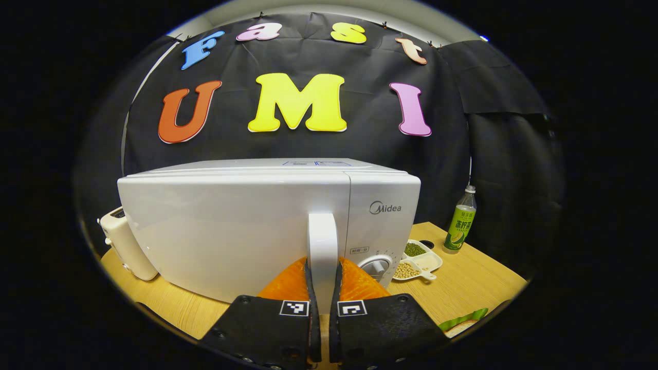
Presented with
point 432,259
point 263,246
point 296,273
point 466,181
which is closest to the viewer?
point 296,273

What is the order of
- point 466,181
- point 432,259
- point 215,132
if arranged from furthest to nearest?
point 466,181, point 215,132, point 432,259

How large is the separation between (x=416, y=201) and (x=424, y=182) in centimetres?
56.9

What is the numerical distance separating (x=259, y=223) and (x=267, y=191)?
3.1cm

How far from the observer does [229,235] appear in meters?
0.117

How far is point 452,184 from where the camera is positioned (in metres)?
0.600

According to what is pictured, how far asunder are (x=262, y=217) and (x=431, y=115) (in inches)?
30.62

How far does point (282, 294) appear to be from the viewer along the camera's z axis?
78mm

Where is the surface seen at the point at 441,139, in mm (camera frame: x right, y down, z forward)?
(504, -239, 573)

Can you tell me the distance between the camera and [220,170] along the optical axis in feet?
0.410

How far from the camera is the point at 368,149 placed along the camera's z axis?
56.8cm

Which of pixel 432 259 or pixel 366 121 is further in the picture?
pixel 366 121

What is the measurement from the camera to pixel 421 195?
0.608 meters

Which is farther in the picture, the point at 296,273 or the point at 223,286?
the point at 223,286

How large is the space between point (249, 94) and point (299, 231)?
0.582 meters

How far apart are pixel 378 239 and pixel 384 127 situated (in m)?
0.555

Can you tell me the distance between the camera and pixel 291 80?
47.5cm

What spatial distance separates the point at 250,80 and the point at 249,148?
309 mm

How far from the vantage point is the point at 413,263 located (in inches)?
11.17

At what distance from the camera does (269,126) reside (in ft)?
1.616

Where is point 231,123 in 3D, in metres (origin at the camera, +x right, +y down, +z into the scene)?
(-0.326, -0.245, 0.452)

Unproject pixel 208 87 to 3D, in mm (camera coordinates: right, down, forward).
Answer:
(-451, -432, 384)

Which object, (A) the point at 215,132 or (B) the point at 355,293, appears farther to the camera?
(A) the point at 215,132
